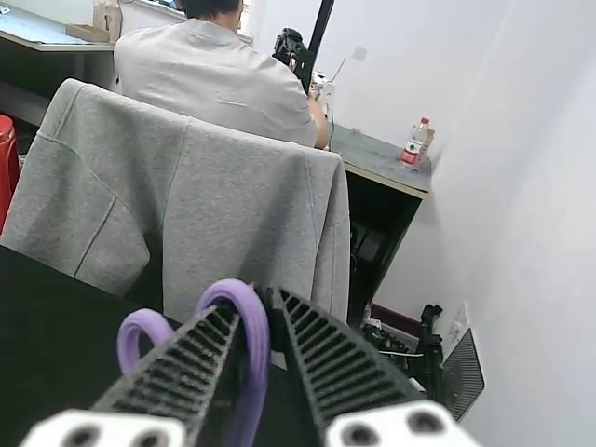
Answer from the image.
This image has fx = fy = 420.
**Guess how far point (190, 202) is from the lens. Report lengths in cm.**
68 centimetres

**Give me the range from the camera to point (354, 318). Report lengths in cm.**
193 centimetres

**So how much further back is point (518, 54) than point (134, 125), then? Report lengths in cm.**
98 centimetres

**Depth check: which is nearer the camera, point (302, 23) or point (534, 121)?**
point (534, 121)

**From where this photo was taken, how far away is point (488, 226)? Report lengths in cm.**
159 centimetres

